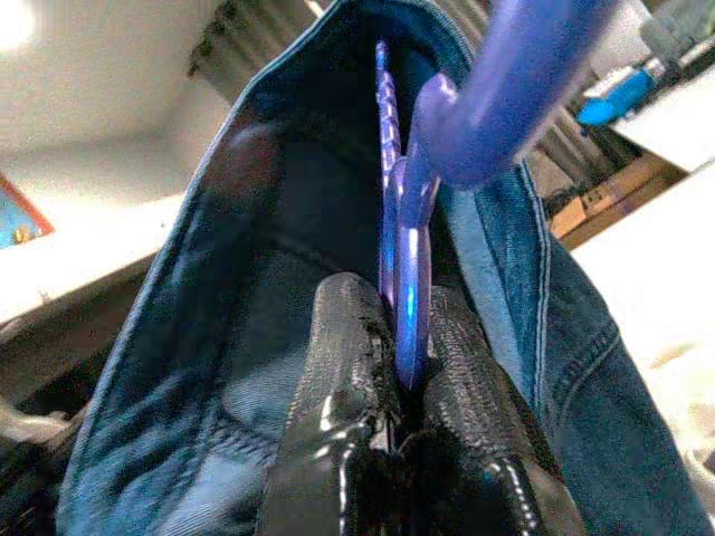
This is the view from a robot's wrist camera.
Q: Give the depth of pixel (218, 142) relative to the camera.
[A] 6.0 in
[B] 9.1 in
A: A
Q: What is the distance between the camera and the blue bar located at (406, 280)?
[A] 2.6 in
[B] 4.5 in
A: A
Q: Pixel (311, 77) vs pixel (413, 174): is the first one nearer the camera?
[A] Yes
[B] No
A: B
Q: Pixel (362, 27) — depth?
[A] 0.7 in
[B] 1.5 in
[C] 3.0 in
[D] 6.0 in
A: D
